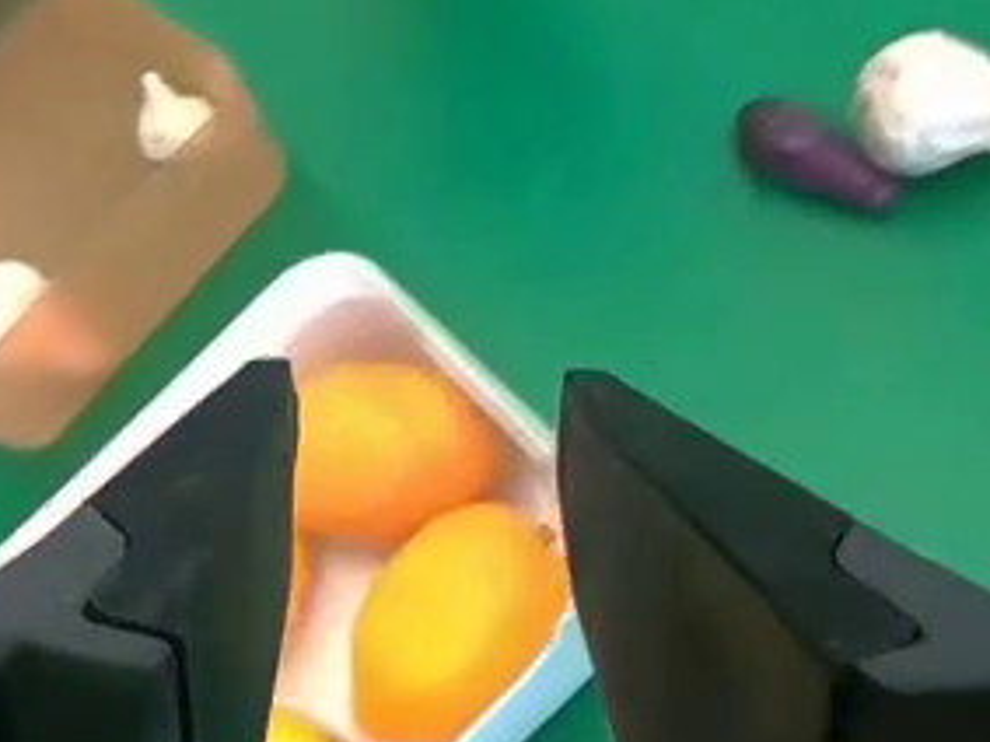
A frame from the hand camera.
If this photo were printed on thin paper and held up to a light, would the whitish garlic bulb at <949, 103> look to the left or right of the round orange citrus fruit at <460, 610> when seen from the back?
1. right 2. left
2
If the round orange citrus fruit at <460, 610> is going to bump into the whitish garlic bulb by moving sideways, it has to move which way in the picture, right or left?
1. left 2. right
2
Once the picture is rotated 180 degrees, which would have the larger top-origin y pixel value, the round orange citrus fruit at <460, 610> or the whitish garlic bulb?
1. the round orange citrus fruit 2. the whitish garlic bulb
2
